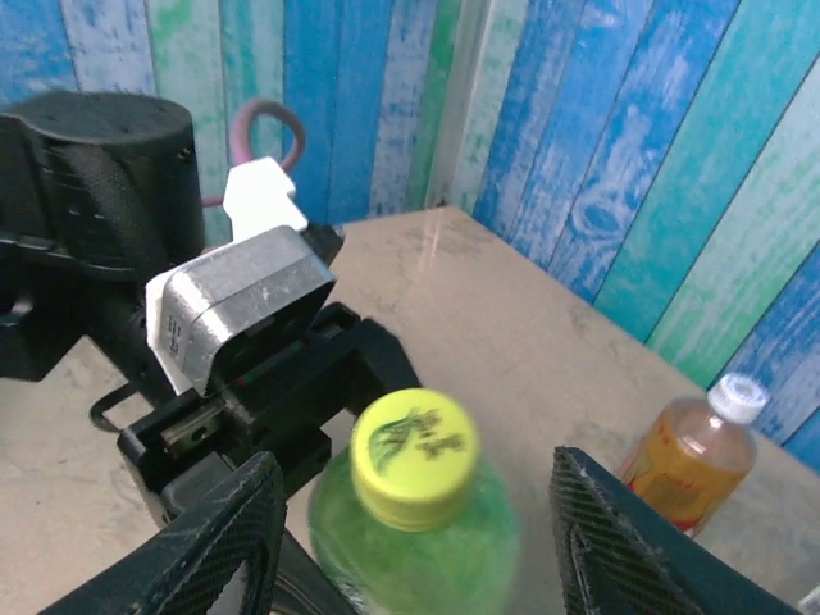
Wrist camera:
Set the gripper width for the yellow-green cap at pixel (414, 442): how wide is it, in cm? Around 2.8 cm
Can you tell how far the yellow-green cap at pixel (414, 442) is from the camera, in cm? Around 11.4 cm
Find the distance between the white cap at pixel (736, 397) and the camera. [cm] Around 32.9 cm
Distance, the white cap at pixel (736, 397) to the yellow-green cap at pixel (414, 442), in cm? Around 30.5 cm
